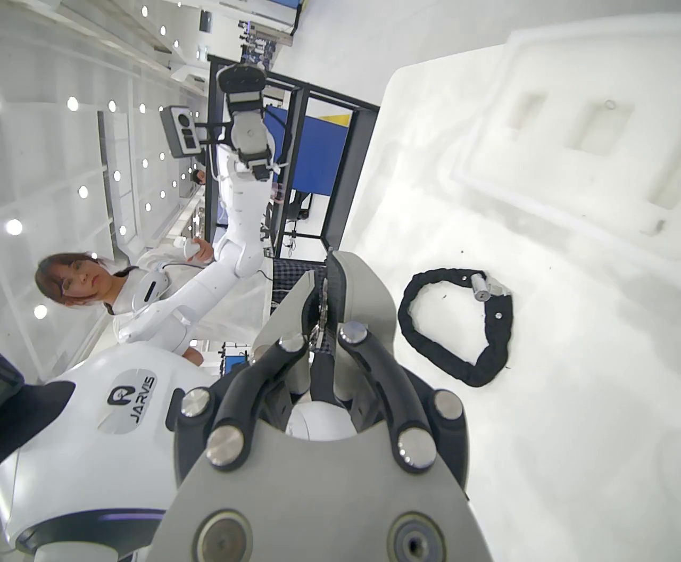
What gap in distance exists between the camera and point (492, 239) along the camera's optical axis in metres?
0.366

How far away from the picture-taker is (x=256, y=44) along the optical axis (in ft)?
16.013

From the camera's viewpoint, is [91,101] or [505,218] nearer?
[505,218]

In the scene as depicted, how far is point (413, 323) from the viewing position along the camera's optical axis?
1.680ft

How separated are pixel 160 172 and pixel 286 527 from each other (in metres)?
7.126

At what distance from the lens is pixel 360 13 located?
229.6 centimetres

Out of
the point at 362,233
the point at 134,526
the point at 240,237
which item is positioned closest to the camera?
the point at 134,526

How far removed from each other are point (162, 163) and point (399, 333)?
22.713 feet

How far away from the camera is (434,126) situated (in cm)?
49.1

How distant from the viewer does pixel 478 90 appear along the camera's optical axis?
0.398 m

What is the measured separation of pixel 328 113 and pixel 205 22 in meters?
4.559

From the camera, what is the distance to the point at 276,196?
1236mm

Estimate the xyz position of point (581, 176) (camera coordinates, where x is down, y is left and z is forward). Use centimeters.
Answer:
(-9.7, -25.9, 23.9)

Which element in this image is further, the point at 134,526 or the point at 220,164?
the point at 220,164

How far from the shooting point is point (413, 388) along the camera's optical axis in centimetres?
7.0

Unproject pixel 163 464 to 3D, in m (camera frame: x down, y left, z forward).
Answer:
(0.244, 0.210, 0.299)

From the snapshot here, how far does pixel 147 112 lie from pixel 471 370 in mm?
6861

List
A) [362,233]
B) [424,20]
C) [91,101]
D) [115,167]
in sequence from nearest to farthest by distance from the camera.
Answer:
[362,233] < [424,20] < [91,101] < [115,167]

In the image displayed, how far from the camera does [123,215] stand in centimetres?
471.3

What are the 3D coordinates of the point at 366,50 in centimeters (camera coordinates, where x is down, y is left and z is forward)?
(-191.5, -31.4, 210.7)

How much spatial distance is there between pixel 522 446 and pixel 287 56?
678.0 cm

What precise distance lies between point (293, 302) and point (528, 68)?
0.415 m

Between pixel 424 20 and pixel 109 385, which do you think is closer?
pixel 109 385
